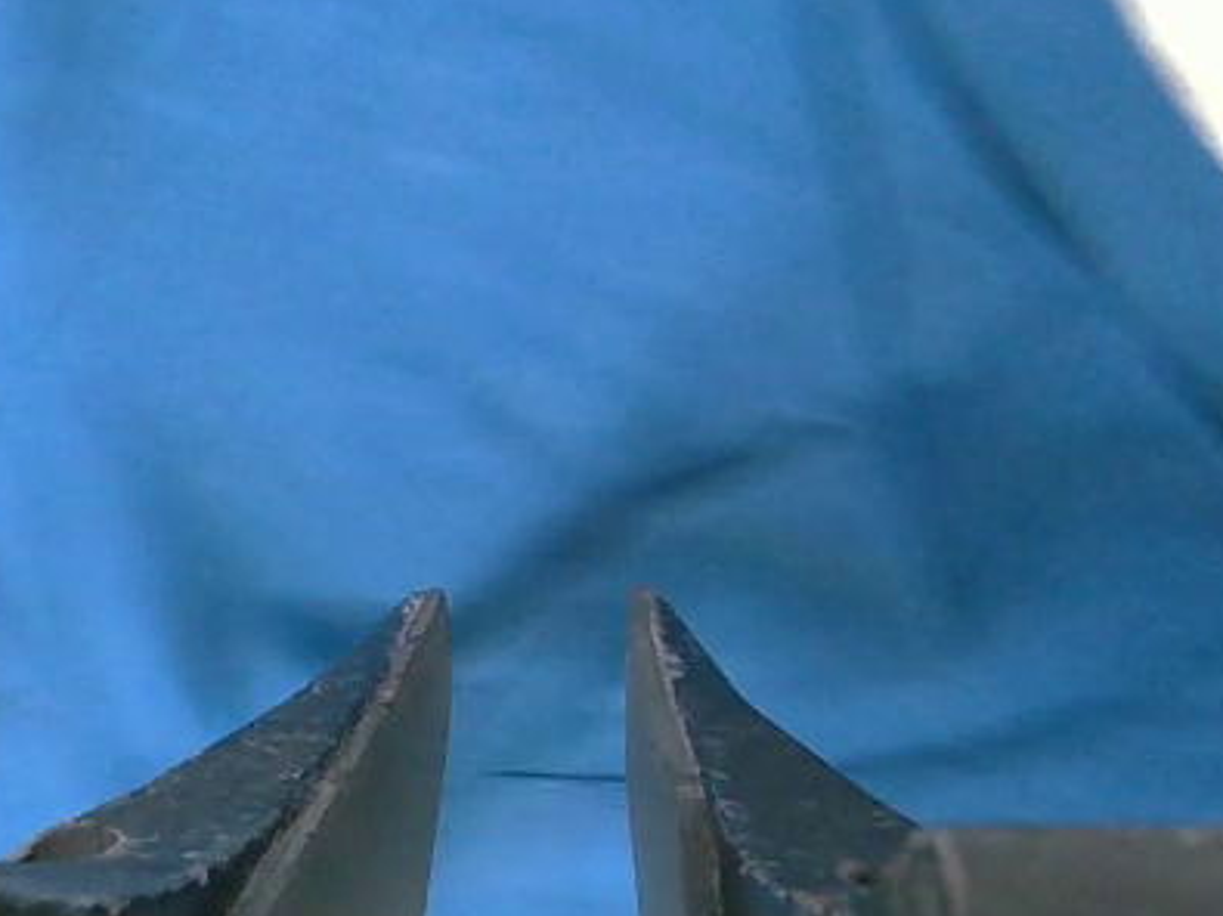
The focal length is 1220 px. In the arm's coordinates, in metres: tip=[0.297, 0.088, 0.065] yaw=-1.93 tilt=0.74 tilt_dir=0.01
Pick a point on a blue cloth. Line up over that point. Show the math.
Blue cloth: pixel (527, 174)
Where the gripper would land: (653, 528)
Error right in the image ≈ -0.023 m
Error up in the image ≈ 0.058 m
Image right, in the arm's axes = (cos(yaw), sin(yaw)) = (cos(-1.93), sin(-1.93)) = (-0.352, -0.936)
Image up, in the arm's axes = (-sin(yaw), cos(yaw)) = (0.936, -0.352)
Move = error right · image right + error up · image up = -0.023 · (-0.352, -0.936) + 0.058 · (0.936, -0.352) = (0.062, 0.001) m
Target = tip + move = (0.297, 0.088) + (0.062, 0.001) = (0.359, 0.089) m
Length of the move = √(0.062² + 0.001²) = 0.062 m
Already lined up (within 0.02 m)? 0.062 ≥ 0.02, so no
